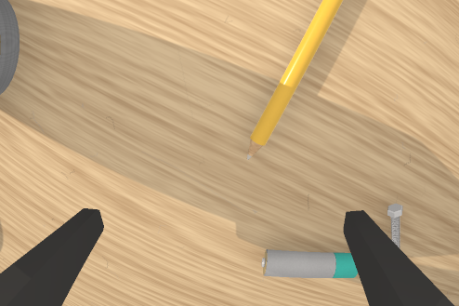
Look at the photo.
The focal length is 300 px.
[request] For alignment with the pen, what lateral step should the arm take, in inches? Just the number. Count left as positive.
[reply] -1.5
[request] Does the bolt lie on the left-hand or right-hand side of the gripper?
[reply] right
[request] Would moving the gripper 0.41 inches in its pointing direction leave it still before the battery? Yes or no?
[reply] Yes.
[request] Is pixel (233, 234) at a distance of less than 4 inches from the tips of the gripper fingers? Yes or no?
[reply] Yes.
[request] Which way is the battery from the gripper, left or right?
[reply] right
